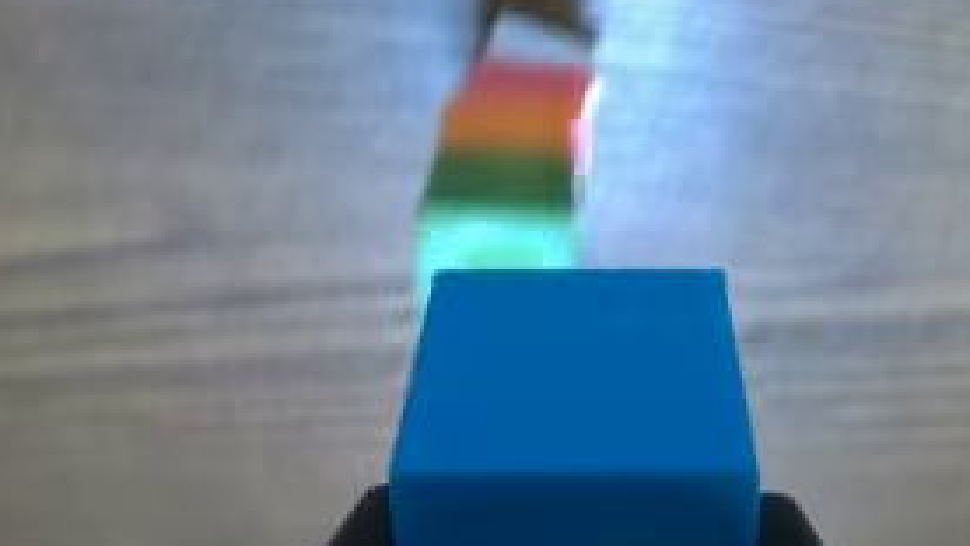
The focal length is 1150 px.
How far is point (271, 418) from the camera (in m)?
0.321
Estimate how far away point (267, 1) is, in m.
0.270
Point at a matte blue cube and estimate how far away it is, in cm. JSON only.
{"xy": [572, 474], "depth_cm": 7.8}
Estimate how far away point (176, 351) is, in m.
0.311
